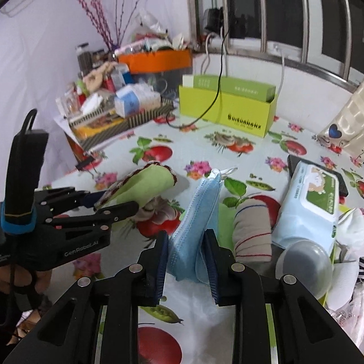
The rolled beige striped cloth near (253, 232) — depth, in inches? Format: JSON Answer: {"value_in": 6.7}
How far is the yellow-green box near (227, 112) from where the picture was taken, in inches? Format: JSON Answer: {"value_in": 16.6}
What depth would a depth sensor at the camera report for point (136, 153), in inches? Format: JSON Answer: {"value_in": 14.8}
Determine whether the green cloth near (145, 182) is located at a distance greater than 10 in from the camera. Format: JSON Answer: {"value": false}
